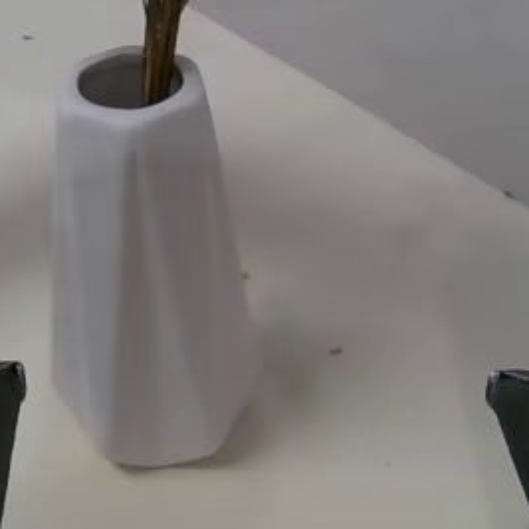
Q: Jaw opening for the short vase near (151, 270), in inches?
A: 2.3
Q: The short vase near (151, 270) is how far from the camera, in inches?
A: 9.3
